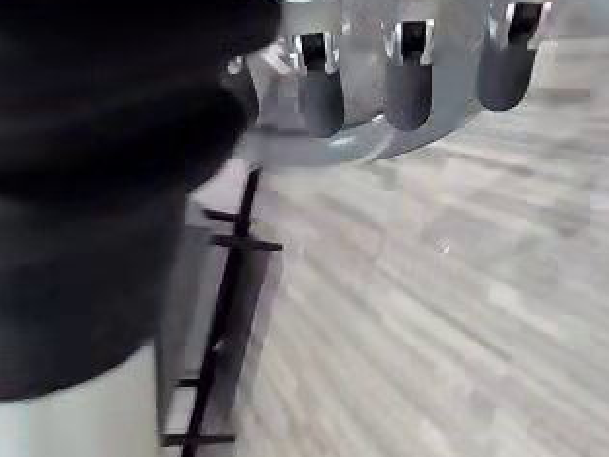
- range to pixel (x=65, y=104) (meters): 0.059
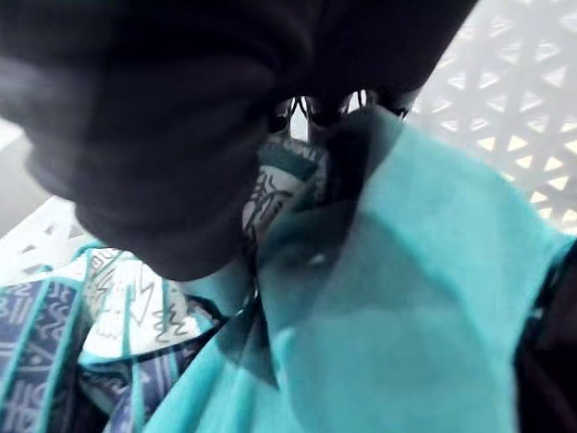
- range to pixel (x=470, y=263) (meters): 0.088
